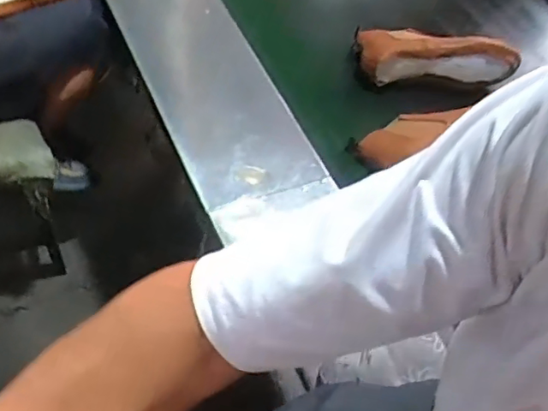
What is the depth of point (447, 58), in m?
1.06
